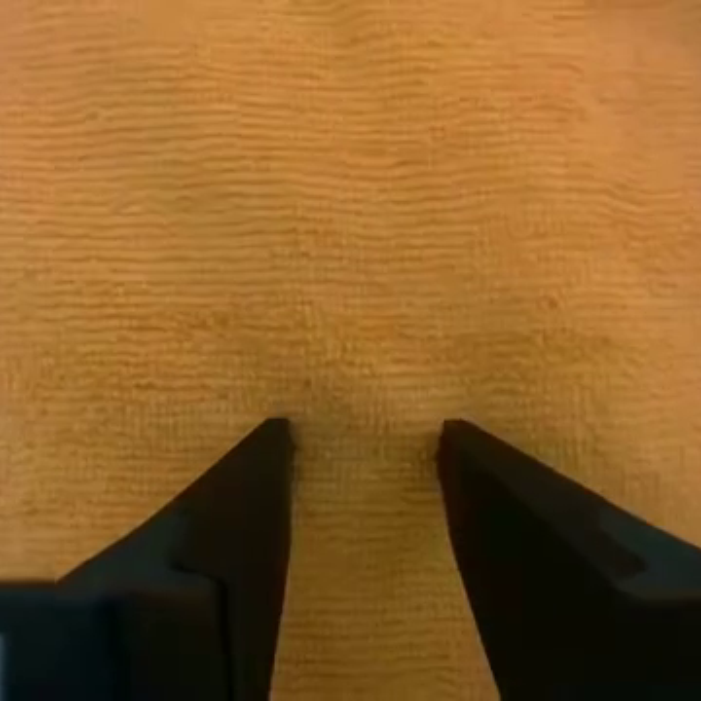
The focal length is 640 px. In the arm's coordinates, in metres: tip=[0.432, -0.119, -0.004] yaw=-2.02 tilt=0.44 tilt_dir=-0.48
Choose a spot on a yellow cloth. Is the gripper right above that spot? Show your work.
Yellow cloth: pixel (90, 230)
Spot straight below the gripper: (360, 456)
Gap right in the picture: about -0.047 m
Gap up in the picture: about 0.040 m
Picture right, in the arm's axes = (cos(yaw), sin(yaw)) = (cos(-2.02), sin(-2.02)) = (-0.434, -0.901)
Picture up, in the arm's axes = (-sin(yaw), cos(yaw)) = (0.901, -0.434)
Move = gap right * picture right + gap up * picture up = -0.047 * (-0.434, -0.901) + 0.040 * (0.901, -0.434) = (0.056, 0.025) m
New position = tip + move = (0.432, -0.119) + (0.056, 0.025) = (0.488, -0.094) m
Distance to move = sqrt(0.056^2 + 0.025^2) = 0.061 m
Lined up (within 0.02 m)? 0.061 >= 0.02, so no
